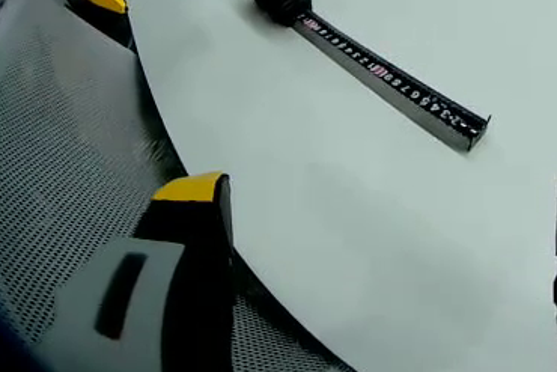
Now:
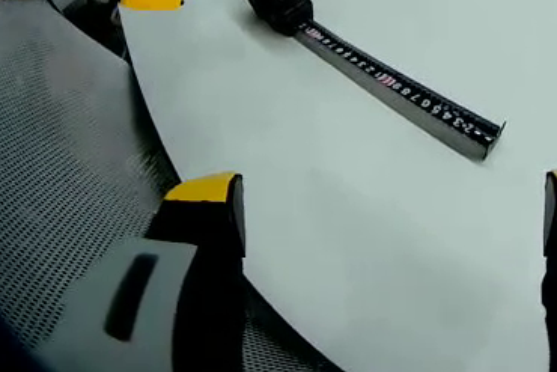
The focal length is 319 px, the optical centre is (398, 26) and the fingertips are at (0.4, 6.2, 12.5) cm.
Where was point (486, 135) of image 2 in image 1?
[471, 127]
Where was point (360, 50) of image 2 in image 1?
[354, 41]
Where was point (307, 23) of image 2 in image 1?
[305, 14]
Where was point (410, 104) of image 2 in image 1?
[400, 96]
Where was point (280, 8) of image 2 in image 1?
out of view
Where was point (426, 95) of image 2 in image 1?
[416, 87]
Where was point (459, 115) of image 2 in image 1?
[447, 107]
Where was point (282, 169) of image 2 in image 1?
[280, 161]
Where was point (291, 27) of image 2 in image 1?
[290, 18]
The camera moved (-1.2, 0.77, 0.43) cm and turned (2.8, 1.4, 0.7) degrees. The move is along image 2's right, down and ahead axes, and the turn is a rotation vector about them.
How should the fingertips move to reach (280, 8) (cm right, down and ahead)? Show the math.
In image 1: out of view, so can't triangulate
Estimated depth ≈ 30.6 cm
Right of the camera ≈ -11.9 cm
Down from the camera ≈ -1.8 cm
From the fingertips = (right, down, depth) - fingertips = (-11.9, -1.8, 30.6) - (0.4, 6.2, 12.5) = (-12.3, -8.0, 18.1) cm
Would closing now pinch that exact spot? no
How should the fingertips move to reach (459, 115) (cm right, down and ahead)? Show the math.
In image 1: (447, 107)
Lens distortion: too large to triangulate
Estimated depth ≈ 23.0 cm
Right of the camera ≈ 4.6 cm
Down from the camera ≈ 6.7 cm
From the fingertips = (right, down, depth) - fingertips = (4.6, 6.7, 23.0) - (0.4, 6.2, 12.5) = (4.2, 0.5, 10.5) cm
Would closing now pinch that exact spot? no
